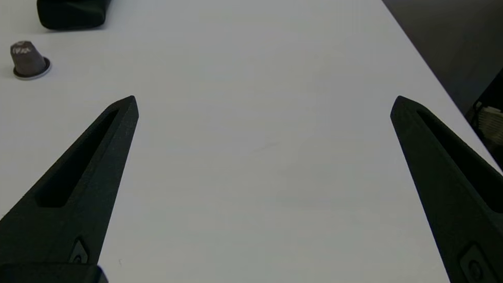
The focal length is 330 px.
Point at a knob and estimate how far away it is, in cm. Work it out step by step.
Location: (28, 60)
Opposite edges: (27, 40), (33, 77)
Size in the image = √((33 − 27)² + (77 − 40)²) = 37 px
Physical size ≈ 3.5 cm
Distance from the camera = focal length × physical size ÷ size in the image = 330 × 3.5 ÷ 37 = 31.2 cm
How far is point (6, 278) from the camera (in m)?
0.061
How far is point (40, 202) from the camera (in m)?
0.080
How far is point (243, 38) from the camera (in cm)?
39.2
